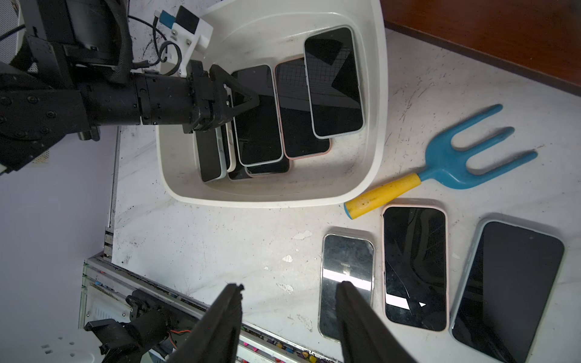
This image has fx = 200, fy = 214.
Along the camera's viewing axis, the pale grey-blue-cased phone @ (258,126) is 35.1 cm out.
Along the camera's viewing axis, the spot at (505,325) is 23.3 cm out.
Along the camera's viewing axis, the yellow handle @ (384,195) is 27.6 cm out.
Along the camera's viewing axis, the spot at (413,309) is 26.7 cm out.
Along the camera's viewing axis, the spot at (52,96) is 17.6 cm out.
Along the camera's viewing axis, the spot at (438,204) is 26.7 cm out.
